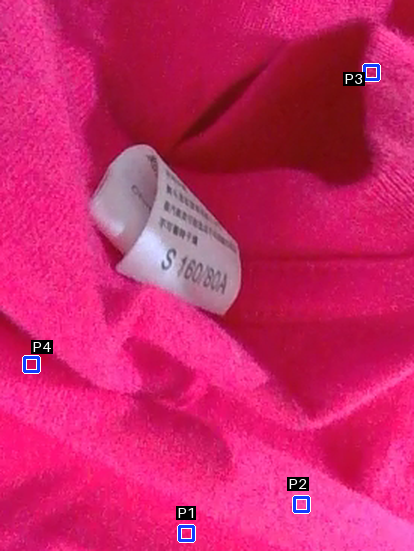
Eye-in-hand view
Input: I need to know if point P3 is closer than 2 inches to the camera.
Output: nope
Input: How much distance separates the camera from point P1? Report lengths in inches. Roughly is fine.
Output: 5 inches
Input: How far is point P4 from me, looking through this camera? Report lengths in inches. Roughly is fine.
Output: 3 inches
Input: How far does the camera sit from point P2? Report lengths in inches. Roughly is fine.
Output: 5 inches
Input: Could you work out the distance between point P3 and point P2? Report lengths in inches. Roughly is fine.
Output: 3 inches
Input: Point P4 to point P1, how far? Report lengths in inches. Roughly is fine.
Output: 2 inches
